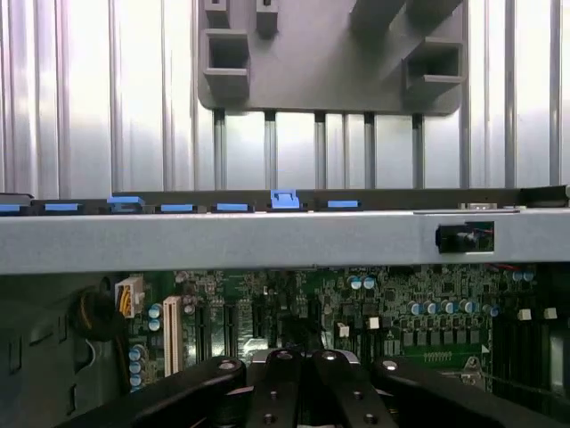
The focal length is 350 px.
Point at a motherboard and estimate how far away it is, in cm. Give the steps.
Position in the image: (426, 314)
Opposite edges: (128, 328), (492, 327)
Span in the image = √((492 − 128)² + (328 − 327)²) = 364 px
Real span ≈ 27.4 cm
Distance from the camera = focal length × real span / span in the image = 350 × 27.4 / 364 = 26.3 cm
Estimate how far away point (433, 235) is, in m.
0.112
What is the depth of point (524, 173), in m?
0.289
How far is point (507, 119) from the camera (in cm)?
28.9
